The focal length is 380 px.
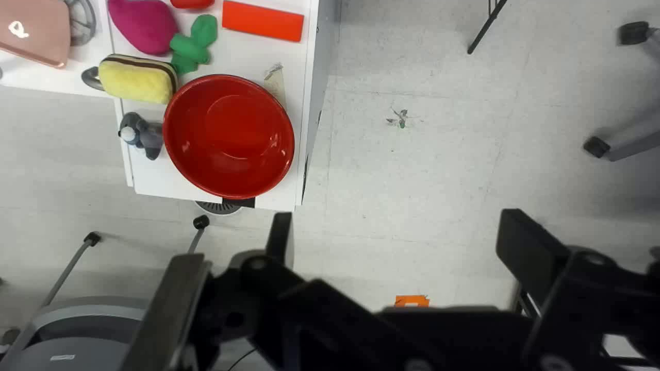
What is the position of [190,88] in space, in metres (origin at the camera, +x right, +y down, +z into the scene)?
(-0.156, -0.109, 0.425)

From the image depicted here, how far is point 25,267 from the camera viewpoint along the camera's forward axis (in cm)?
178.3

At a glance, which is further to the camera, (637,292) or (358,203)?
(358,203)

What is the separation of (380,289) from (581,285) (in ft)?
5.446

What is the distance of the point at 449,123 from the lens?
1313mm

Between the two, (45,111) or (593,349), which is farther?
(45,111)

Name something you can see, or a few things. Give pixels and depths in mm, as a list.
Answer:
- green toy (191, 49): 435 mm
- wide red bowl (229, 136): 503 mm
- yellow striped toy (136, 80): 428 mm

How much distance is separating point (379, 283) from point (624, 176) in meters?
1.008

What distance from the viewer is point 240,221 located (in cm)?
156.5

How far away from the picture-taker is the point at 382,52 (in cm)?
121.4

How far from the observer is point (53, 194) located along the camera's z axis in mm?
1580

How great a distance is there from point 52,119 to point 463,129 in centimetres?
151.6

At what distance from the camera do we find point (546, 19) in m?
1.140

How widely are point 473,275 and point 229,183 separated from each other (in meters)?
1.405

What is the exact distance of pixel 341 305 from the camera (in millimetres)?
89

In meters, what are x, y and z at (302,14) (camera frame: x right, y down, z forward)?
(-0.030, -0.192, 0.426)

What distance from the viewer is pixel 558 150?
4.381 feet
